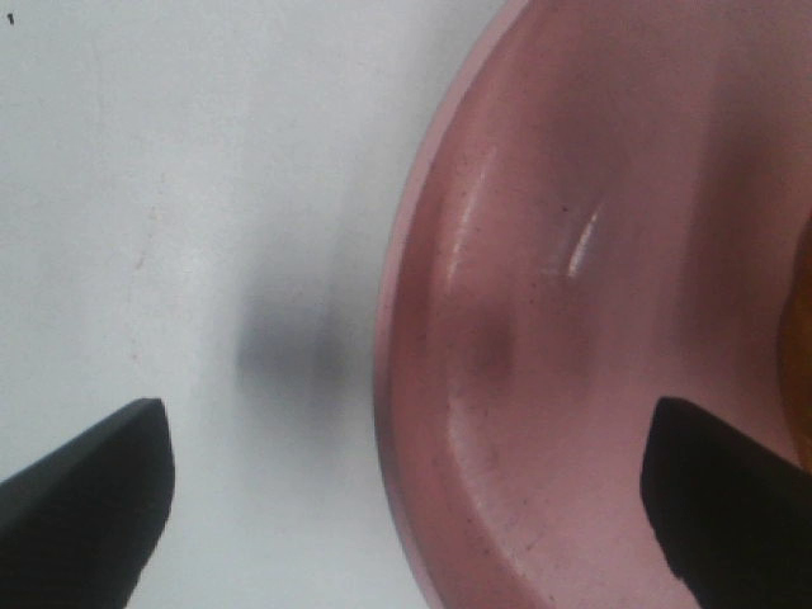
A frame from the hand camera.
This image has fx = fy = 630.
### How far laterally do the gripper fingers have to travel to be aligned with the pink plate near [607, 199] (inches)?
right 2

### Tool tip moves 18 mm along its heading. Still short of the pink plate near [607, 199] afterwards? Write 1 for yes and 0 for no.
1

